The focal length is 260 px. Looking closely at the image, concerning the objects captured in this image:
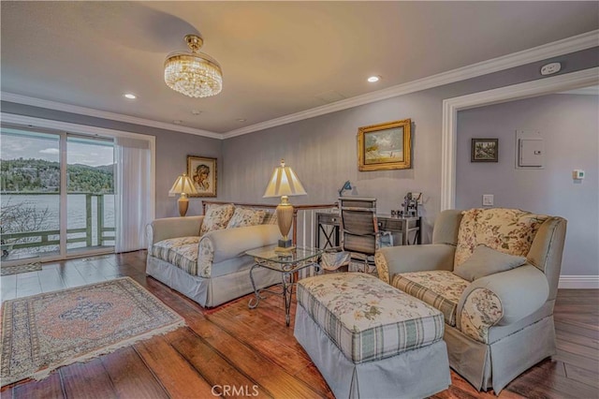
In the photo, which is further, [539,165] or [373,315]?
[539,165]

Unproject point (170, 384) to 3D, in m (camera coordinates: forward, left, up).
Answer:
(1.51, 0.73, -1.05)

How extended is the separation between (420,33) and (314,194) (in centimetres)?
261

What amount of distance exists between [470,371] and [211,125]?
5166 mm

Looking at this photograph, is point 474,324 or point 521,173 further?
point 521,173

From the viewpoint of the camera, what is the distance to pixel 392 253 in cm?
213

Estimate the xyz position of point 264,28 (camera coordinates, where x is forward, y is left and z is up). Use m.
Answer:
(2.11, 0.28, 1.36)

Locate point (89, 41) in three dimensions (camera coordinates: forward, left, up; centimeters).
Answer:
(228, 181, 136)

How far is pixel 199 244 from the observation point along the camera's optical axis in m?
2.54

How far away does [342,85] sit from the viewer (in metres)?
3.28

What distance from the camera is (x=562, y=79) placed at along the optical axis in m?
2.30

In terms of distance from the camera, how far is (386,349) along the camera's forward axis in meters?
1.31

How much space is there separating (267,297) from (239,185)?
3309mm

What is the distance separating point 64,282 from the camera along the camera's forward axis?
3.12 meters

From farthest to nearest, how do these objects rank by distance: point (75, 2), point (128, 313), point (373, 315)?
1. point (128, 313)
2. point (75, 2)
3. point (373, 315)

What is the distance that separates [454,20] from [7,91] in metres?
5.26

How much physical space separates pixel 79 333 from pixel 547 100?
17.2 ft

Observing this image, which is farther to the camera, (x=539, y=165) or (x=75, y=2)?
(x=539, y=165)

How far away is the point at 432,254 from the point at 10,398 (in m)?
2.81

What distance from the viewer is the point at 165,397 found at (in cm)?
141

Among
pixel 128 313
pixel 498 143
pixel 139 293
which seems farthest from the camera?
pixel 498 143

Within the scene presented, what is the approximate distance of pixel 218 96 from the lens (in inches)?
142

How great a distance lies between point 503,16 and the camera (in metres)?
1.95
